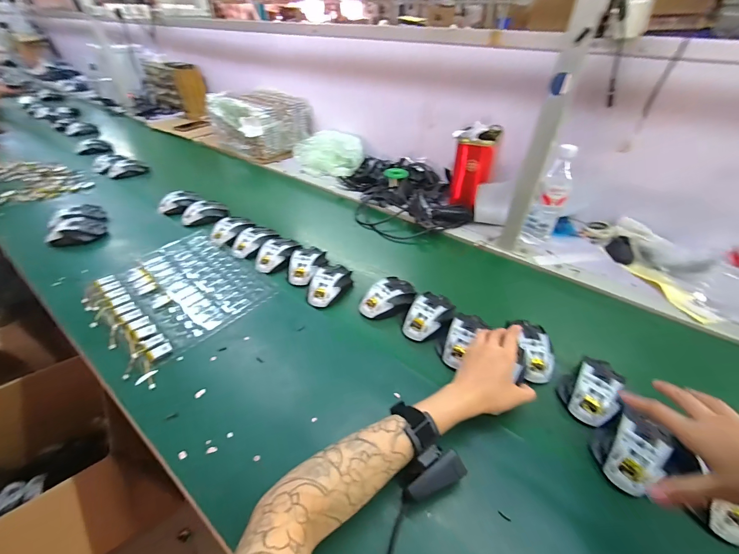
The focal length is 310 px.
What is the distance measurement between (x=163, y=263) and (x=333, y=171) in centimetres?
57.7

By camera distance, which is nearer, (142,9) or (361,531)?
(361,531)

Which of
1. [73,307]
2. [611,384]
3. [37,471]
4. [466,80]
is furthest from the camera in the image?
[37,471]

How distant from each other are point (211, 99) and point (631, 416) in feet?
4.70

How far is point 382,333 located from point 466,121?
71.4 cm

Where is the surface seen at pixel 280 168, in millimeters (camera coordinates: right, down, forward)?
(-330, -402, 1158)

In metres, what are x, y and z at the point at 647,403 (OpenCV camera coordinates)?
(0.294, 0.134, 0.332)

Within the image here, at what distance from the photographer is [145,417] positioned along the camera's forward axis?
422 mm

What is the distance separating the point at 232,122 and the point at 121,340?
2.875ft

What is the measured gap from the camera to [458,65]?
864 mm

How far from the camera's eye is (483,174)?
2.598 feet

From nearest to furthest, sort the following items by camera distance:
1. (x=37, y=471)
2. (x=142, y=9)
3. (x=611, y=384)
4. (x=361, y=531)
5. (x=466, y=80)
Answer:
1. (x=361, y=531)
2. (x=611, y=384)
3. (x=466, y=80)
4. (x=37, y=471)
5. (x=142, y=9)

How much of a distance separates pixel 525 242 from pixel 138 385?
0.81 meters

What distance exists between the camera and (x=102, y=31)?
143.3cm

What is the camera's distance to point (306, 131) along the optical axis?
1.25 metres

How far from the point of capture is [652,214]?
76.9 centimetres

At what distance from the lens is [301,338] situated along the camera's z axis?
0.53 meters

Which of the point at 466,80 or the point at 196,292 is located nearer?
the point at 196,292

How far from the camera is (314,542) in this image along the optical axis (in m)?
0.28

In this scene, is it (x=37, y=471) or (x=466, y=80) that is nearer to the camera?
(x=466, y=80)

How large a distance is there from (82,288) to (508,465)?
0.78m

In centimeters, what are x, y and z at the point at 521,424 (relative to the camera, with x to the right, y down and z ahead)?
(20.9, 20.2, 43.1)

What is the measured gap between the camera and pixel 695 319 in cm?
58.8
